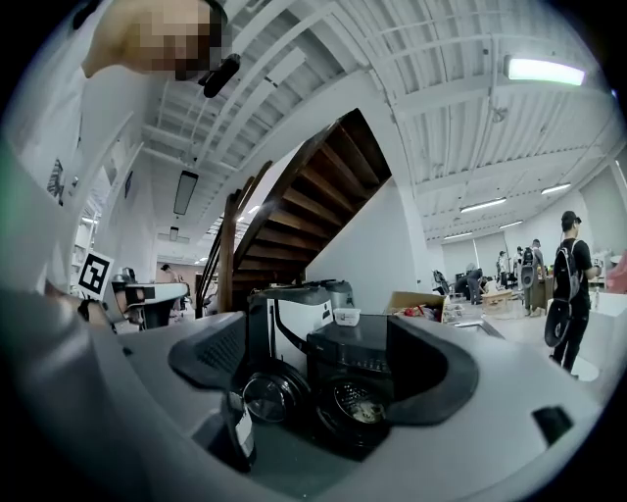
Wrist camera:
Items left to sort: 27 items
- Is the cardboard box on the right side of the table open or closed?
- The cardboard box is open, with things visible inside it.
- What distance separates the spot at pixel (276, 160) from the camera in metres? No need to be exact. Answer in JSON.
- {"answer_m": 1.4}
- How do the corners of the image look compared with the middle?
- The corners are dark, while the middle is bright and easy to see.
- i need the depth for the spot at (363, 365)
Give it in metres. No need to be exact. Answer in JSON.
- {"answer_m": 0.5}
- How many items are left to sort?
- There are 27 items left to sort.
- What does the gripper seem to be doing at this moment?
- It seems to be facing some dark and white items on a table with its jaws open, but the exact task isn't clear.
